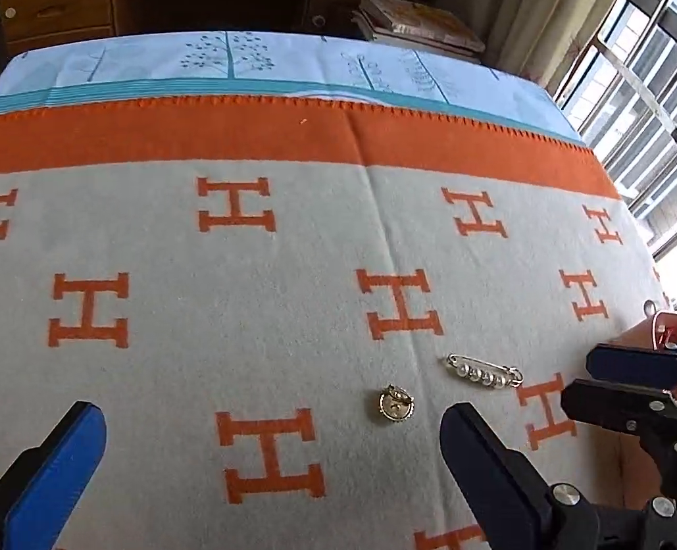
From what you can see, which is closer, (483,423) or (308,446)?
(483,423)

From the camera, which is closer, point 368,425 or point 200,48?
point 368,425

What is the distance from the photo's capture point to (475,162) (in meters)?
0.32

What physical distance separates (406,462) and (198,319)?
129 mm

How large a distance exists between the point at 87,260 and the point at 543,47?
784 millimetres

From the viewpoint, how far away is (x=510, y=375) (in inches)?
8.95

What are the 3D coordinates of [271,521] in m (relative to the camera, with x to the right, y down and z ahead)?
(-0.026, 0.111, 0.157)

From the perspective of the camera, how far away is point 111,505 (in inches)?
5.49

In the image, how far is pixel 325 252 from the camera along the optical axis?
0.24m

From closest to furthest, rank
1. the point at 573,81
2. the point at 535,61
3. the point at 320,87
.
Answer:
the point at 320,87 < the point at 535,61 < the point at 573,81

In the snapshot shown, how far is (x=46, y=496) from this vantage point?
62 mm

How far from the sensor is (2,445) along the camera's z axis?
0.13 metres

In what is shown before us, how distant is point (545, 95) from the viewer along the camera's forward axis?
0.47m

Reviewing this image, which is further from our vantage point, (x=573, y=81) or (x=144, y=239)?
(x=573, y=81)

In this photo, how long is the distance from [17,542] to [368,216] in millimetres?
245

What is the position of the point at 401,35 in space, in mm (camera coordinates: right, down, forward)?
(144, -477, 706)

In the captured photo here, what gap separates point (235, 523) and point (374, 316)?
13.0 cm

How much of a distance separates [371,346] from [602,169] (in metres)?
0.40

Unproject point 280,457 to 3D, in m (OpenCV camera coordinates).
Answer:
(-0.025, 0.085, 0.173)

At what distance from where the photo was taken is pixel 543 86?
64.3 centimetres

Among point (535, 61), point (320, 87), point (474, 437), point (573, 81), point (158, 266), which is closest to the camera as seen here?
point (474, 437)

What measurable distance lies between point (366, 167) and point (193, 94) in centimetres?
15.1

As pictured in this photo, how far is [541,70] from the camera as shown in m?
0.62
